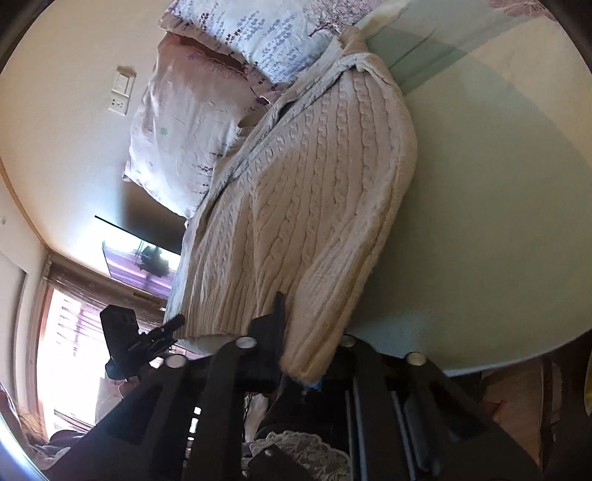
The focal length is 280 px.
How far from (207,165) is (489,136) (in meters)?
0.646

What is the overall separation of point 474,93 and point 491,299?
0.385 ft

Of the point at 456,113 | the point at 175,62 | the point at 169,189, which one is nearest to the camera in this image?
the point at 456,113

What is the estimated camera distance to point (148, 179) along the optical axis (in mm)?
646

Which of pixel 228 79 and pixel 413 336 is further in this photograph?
pixel 228 79

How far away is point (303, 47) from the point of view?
1.198 ft

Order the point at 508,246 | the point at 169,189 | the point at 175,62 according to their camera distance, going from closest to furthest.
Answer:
the point at 508,246, the point at 175,62, the point at 169,189

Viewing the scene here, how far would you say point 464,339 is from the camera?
3.78 inches

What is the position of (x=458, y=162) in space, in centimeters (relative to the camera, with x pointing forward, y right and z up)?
(11.7, 8.2, 5.2)

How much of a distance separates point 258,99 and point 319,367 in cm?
54.8

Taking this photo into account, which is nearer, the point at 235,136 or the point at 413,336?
the point at 413,336

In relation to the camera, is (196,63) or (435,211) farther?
(196,63)

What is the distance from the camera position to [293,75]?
1.379 ft

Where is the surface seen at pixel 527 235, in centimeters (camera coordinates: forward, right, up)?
(8.1, 9.3, 1.0)

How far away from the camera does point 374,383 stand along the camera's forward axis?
0.062 metres

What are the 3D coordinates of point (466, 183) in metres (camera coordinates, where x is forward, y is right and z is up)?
(0.111, 0.082, 0.038)

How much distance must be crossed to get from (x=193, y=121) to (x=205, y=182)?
7.20 inches

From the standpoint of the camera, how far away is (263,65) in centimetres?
41.2

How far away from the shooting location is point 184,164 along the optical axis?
2.025 ft

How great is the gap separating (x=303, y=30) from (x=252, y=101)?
19.0 cm

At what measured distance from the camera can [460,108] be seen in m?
0.118

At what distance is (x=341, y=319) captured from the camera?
8.1 centimetres

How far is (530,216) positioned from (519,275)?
0.085ft
